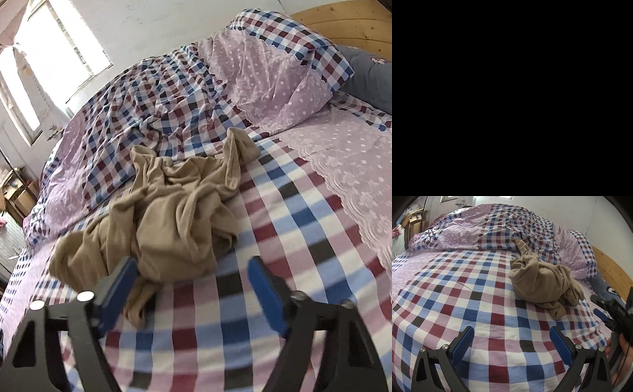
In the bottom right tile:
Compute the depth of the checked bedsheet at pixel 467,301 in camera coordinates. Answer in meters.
0.171 m.
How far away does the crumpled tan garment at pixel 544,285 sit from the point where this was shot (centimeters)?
18.4 cm.
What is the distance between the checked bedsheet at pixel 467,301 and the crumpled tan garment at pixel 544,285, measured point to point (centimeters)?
16.0 cm.
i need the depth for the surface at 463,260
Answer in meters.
0.292 m.
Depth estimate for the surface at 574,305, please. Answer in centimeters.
23.0 cm.
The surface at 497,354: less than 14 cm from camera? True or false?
True.
